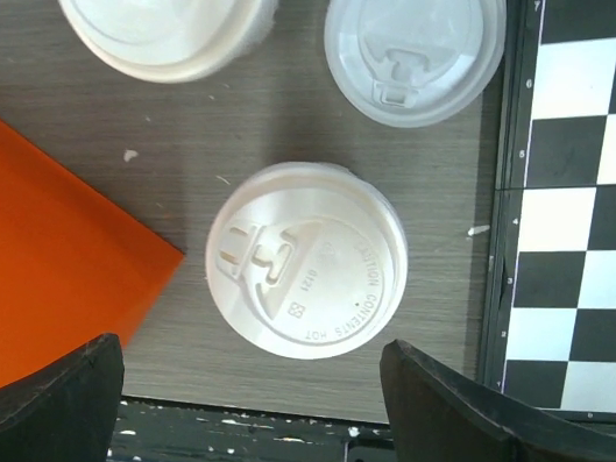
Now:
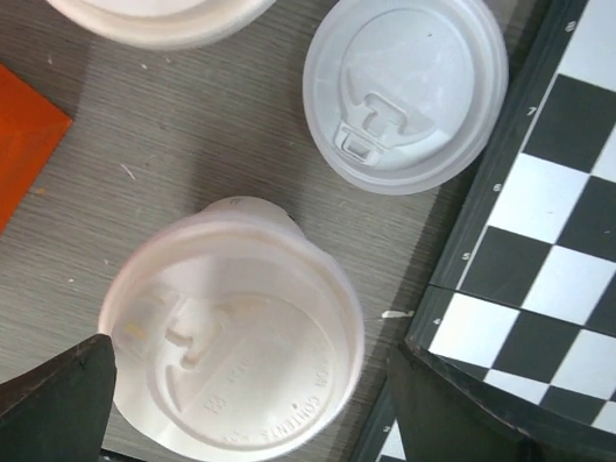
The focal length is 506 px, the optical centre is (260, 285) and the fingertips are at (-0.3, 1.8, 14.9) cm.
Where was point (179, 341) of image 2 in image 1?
[262, 264]
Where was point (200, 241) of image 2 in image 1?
[262, 186]
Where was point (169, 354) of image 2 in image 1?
[256, 274]
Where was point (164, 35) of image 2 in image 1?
[209, 62]
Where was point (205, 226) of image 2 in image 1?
[263, 176]
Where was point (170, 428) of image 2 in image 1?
[266, 333]
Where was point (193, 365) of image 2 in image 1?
[275, 281]
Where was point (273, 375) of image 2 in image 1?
[335, 281]
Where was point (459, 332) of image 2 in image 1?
[541, 224]
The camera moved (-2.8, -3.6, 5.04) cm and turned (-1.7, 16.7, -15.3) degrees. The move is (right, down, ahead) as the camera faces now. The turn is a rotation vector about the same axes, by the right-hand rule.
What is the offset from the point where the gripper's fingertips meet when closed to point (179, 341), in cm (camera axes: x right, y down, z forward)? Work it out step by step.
In image 1: (262, 264)
Lens distortion: small
Corrected for the turn = (262, 264) rotated by (1.7, -16.7, 15.3) degrees = (120, 229)
Disparity in y = 229 - 341 = -112 px
Pixels from centre = 229 - 285 = -56 px
Depth = (focal length * move down - pixels from centre * move ahead) / disparity = (506 * (-3.6) - (-56) * 5.04) / (-112) = (-1821.6 - (-282.24)) / (-112) = -1539.36 / (-112) = 13.7 cm
Right of the camera = (x - centre x) * depth / focal length = (179 - 260) * 13.7 / 506 = -2.2 cm
Down from the camera = (y - centre y) * depth / focal length = (341 - 285) * 13.7 / 506 = 1.5 cm
Offset = (right, down, depth) - fingertips = (-2.2, 1.5, 13.7) - (-0.3, 1.8, 14.9) = (-1.9, -0.3, -1.2) cm
Between the fingers? maybe
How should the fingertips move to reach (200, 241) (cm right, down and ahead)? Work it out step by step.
In image 1: (262, 186)
Lens distortion: small
Corrected for the turn = (262, 186) rotated by (1.7, -16.7, 15.3) degrees = (142, 151)
Disparity in y = 151 - 241 = -90 px
Pixels from centre = 151 - 285 = -134 px
Depth = (focal length * move down - pixels from centre * move ahead) / disparity = (506 * (-3.6) - (-134) * 5.04) / (-90) = (-1821.6 - (-675.36)) / (-90) = -1146.24 / (-90) = 12.7 cm
Right of the camera = (x - centre x) * depth / focal length = (200 - 260) * 12.7 / 506 = -1.5 cm
Down from the camera = (y - centre y) * depth / focal length = (241 - 285) * 12.7 / 506 = -1.1 cm
Offset = (right, down, depth) - fingertips = (-1.5, -1.1, 12.7) - (-0.3, 1.8, 14.9) = (-1.2, -2.9, -2.2) cm
Between the fingers? no
